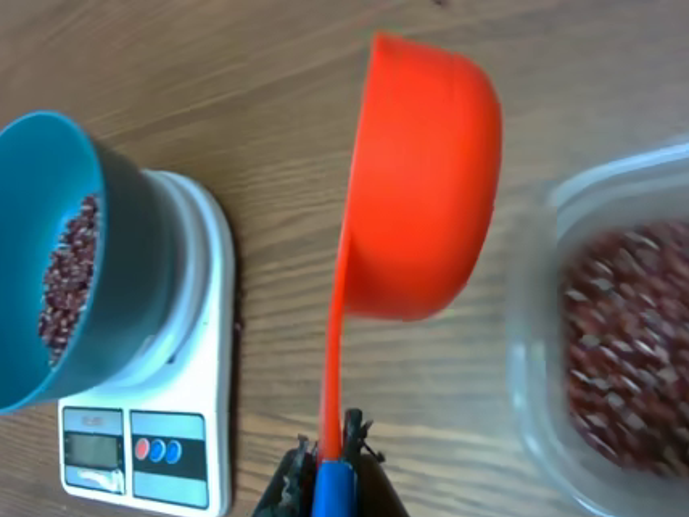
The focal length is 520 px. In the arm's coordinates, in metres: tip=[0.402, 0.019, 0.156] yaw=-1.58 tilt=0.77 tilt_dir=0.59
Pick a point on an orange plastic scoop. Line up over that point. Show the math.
Orange plastic scoop: at (424, 177)
Going straight down, the gripper lands at: (521, 425)
Gap right in the image: about 0.013 m (measured in the arm's xy plane; from this camera angle, the point appears left of the landing spot)
Gap up in the image: about 0.057 m
Image right, in the arm's axes = (cos(yaw), sin(yaw)) = (cos(-1.58), sin(-1.58)) = (-0.009, -1.000)
Image up, in the arm's axes = (-sin(yaw), cos(yaw)) = (1.000, -0.009)
Move = gap right * image right + gap up * image up = 0.013 * (-0.009, -1.000) + 0.057 * (1.000, -0.009) = (0.057, -0.014) m
New position = tip + move = (0.402, 0.019) + (0.057, -0.014) = (0.459, 0.005) m
Length of the move = sqrt(0.057^2 + (-0.014)^2) = 0.059 m
Already lined up (within 0.02 m)? 0.059 >= 0.02, so no
